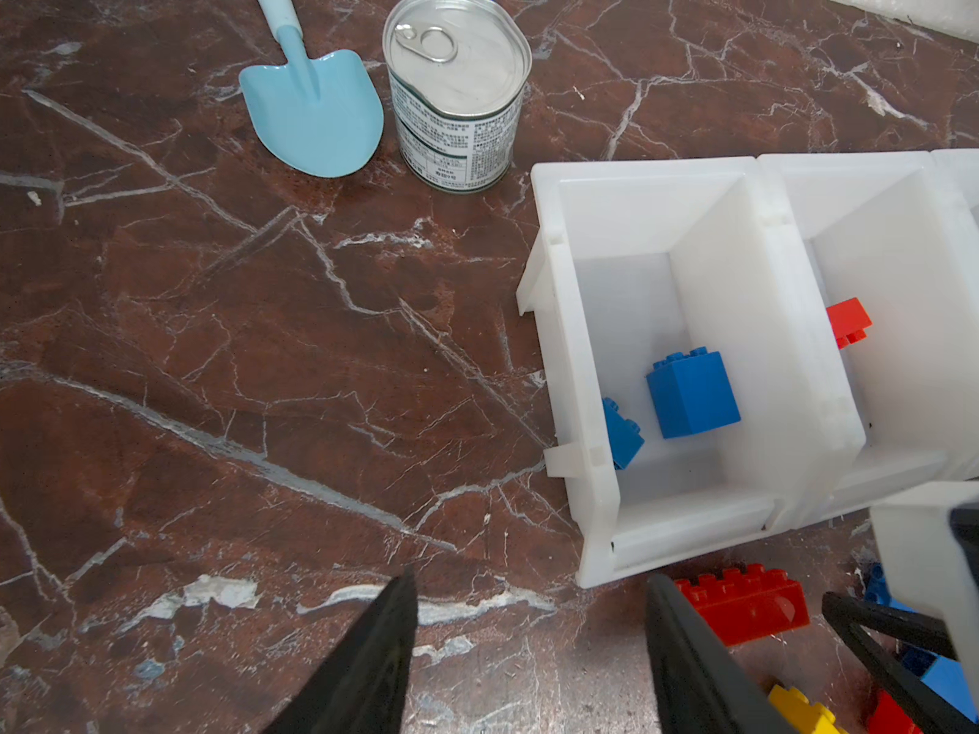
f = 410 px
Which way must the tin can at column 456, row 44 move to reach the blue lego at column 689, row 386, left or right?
Right.
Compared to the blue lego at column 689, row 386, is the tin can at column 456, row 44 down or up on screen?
Up.
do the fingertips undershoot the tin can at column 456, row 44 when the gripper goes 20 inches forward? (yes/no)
No.
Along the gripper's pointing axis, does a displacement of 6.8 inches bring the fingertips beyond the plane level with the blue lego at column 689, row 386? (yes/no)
Yes.
